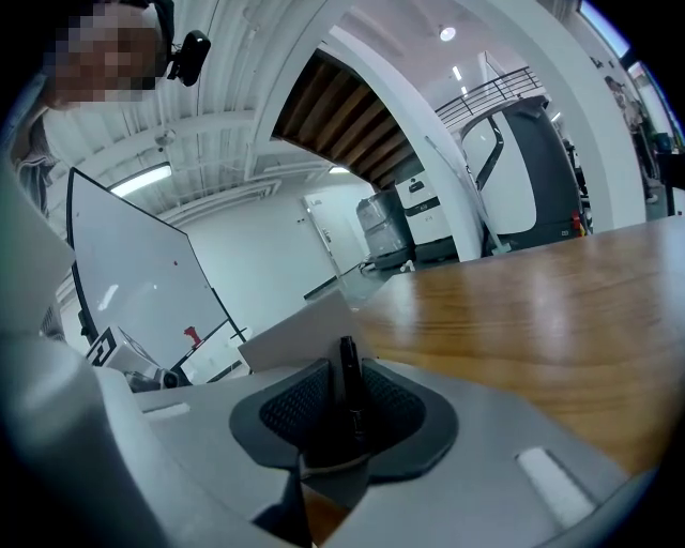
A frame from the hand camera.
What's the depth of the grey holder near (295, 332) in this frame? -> 0.10 meters.
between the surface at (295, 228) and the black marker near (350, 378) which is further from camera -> The surface at (295, 228).
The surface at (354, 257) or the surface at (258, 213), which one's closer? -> The surface at (258, 213).
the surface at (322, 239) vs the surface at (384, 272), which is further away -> The surface at (322, 239).
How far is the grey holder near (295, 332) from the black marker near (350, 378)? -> 0.05 meters.
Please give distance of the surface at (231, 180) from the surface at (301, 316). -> 3.26 meters.
